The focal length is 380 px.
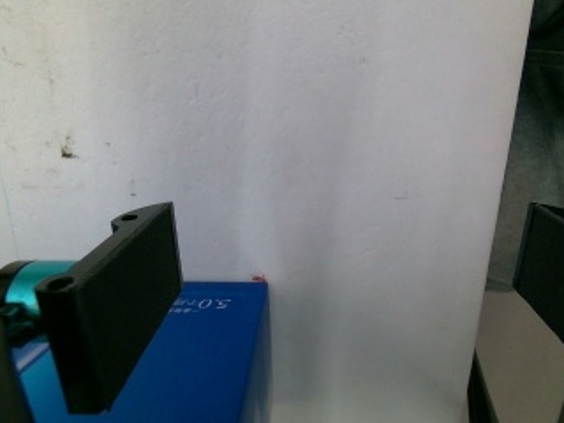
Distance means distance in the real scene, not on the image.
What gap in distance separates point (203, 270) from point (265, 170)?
0.252 ft

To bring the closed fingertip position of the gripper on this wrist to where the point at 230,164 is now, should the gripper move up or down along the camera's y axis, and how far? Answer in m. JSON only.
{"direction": "up", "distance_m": 0.035}

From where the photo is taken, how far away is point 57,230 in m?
0.25

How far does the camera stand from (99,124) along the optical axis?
0.23m

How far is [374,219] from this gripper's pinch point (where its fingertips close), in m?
0.13

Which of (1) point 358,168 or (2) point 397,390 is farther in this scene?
(2) point 397,390

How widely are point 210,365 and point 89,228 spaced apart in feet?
0.42

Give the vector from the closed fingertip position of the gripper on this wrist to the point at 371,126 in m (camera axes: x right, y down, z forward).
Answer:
(0.032, -0.057, 0.105)

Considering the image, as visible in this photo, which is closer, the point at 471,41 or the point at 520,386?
the point at 471,41

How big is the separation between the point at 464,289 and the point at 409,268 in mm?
41

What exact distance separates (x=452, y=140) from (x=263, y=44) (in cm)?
12.0

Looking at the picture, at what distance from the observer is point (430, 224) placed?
23.1 centimetres

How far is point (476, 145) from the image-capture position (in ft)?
0.71

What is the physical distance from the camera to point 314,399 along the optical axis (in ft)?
0.90

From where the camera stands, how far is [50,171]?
23.7 cm

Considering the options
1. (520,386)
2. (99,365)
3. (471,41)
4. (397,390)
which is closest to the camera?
(99,365)

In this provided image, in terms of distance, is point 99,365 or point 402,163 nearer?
point 99,365

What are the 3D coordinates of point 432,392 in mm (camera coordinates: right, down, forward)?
(109, 130, 266)

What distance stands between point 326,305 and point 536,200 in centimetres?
22.7

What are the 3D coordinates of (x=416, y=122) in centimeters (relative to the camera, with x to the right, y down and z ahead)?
(7.8, -5.1, 21.4)

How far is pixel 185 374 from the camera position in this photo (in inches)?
6.56

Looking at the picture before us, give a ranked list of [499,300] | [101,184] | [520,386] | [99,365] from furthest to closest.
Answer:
[520,386], [499,300], [101,184], [99,365]

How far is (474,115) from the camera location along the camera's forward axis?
21.1cm

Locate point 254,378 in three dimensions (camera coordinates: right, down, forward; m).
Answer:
(-0.012, 0.076, 0.176)

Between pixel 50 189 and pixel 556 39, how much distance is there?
399mm

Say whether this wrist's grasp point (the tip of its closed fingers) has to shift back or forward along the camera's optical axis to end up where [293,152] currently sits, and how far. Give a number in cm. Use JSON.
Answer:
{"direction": "forward", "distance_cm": 11.2}

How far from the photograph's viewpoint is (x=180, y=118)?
22.3cm
